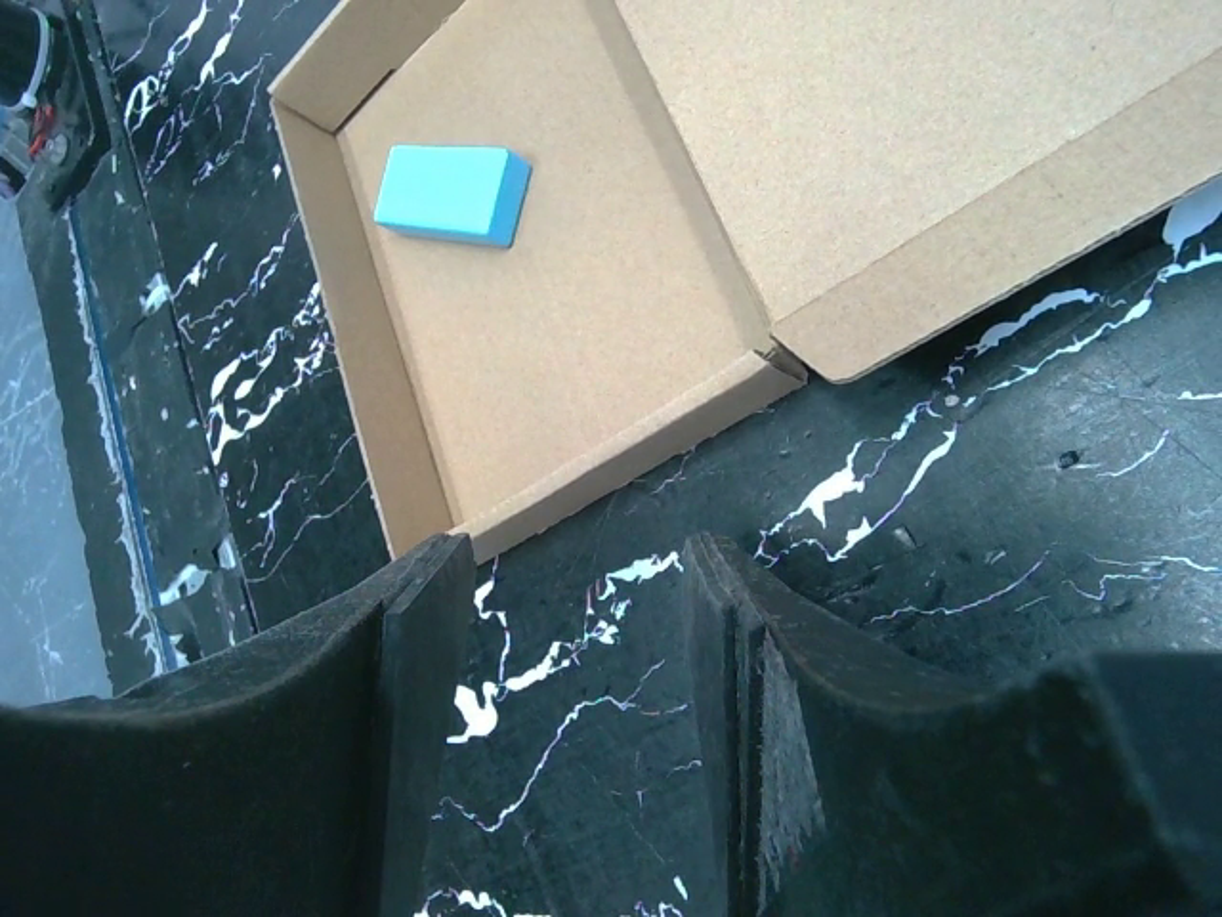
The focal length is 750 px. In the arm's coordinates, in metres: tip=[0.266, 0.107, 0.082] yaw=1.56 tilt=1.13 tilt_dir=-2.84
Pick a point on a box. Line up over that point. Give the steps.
Box: pixel (783, 186)
Where the gripper would land: (714, 559)
Offset right in the picture ≈ 0.036 m
Offset up in the picture ≈ 0.082 m
Picture right, in the arm's axes = (cos(yaw), sin(yaw)) = (cos(1.56), sin(1.56)) = (0.011, 1.000)
Picture up, in the arm's axes = (-sin(yaw), cos(yaw)) = (-1.000, 0.011)
Move = offset right · picture right + offset up · picture up = 0.036 · (0.011, 1.000) + 0.082 · (-1.000, 0.011) = (-0.082, 0.037) m
Goal = tip + move = (0.266, 0.107) + (-0.082, 0.037) = (0.184, 0.144) m
Length of the move = √((-0.082)² + 0.037²) = 0.090 m
Lined up before the move (within 0.02 m)? 0.090 ≥ 0.02, so no
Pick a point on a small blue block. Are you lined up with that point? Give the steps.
Small blue block: pixel (443, 191)
Where the gripper would land: (714, 559)
Offset right in the picture ≈ -0.087 m
Offset up in the picture ≈ 0.124 m
Picture right, in the arm's axes = (cos(yaw), sin(yaw)) = (cos(1.56), sin(1.56)) = (0.011, 1.000)
Picture up, in the arm's axes = (-sin(yaw), cos(yaw)) = (-1.000, 0.011)
Move = offset right · picture right + offset up · picture up = -0.087 · (0.011, 1.000) + 0.124 · (-1.000, 0.011) = (-0.125, -0.086) m
Goal = tip + move = (0.266, 0.107) + (-0.125, -0.086) = (0.141, 0.021) m
Length of the move = √((-0.125)² + (-0.086)²) = 0.152 m
Lined up (within 0.02 m)? 0.152 ≥ 0.02, so no
